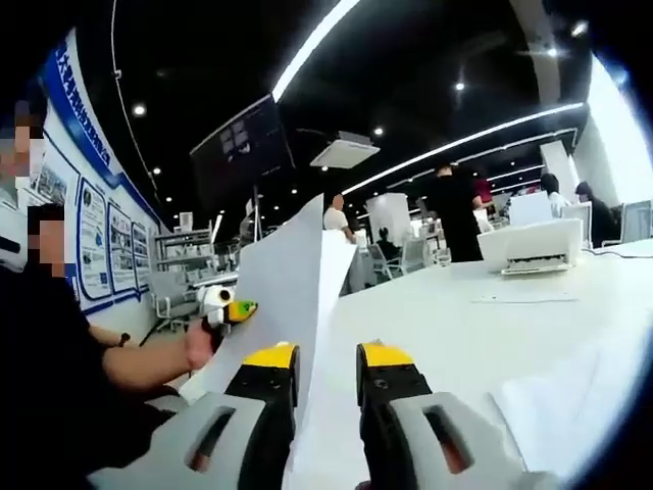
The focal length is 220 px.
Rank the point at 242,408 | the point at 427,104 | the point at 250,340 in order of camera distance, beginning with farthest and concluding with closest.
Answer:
the point at 427,104 → the point at 250,340 → the point at 242,408

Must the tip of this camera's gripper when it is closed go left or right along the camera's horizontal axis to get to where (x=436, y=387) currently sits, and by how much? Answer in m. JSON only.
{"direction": "right", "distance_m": 0.113}

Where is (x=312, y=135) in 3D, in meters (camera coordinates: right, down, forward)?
(-0.232, -1.817, 3.118)

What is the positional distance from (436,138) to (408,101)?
135.7cm

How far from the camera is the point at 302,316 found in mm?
207

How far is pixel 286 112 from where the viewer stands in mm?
2507

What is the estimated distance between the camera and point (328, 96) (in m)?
2.300

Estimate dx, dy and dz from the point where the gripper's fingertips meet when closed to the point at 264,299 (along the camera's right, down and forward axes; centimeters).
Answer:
(-9.1, 1.1, 13.5)

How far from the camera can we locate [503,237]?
0.545 m

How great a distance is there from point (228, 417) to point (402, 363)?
0.242 feet

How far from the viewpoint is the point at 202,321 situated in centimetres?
31.1

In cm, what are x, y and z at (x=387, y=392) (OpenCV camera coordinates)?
(2.2, 5.3, 6.4)

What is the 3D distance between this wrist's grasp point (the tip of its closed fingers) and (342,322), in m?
0.382

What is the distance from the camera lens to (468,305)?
40.1cm

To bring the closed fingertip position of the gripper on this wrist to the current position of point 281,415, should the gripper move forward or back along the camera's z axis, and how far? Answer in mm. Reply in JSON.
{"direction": "back", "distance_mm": 74}

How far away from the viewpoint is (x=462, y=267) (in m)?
0.838

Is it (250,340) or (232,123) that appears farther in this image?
(232,123)

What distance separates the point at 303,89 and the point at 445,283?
2638 mm

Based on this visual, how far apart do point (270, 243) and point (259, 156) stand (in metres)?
0.641

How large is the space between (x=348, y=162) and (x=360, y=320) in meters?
3.670

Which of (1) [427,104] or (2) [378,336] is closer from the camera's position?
(2) [378,336]

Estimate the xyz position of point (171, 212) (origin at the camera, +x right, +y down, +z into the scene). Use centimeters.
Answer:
(-423.1, -96.6, 469.8)

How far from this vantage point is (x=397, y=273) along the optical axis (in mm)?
3095

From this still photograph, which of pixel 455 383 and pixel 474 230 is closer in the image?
pixel 455 383

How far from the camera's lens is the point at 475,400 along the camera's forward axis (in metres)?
0.135

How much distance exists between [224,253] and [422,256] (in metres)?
4.509

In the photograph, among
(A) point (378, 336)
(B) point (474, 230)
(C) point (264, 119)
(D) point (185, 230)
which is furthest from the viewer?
(D) point (185, 230)
